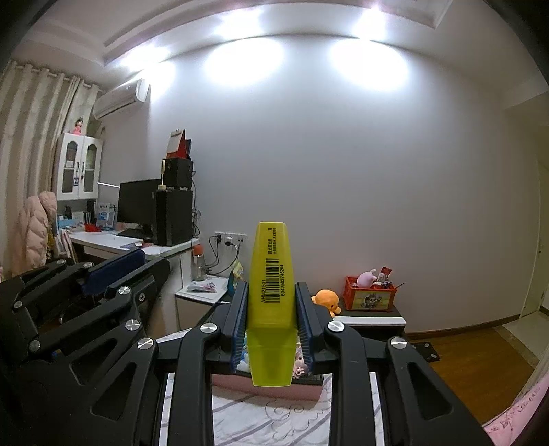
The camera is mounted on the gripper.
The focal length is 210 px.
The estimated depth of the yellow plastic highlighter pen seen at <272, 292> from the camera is 11 cm.
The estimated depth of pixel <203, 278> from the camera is 148 cm.
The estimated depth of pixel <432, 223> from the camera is 124 cm.
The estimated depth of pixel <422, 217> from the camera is 125 cm.
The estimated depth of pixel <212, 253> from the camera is 155 cm.
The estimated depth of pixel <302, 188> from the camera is 138 cm.
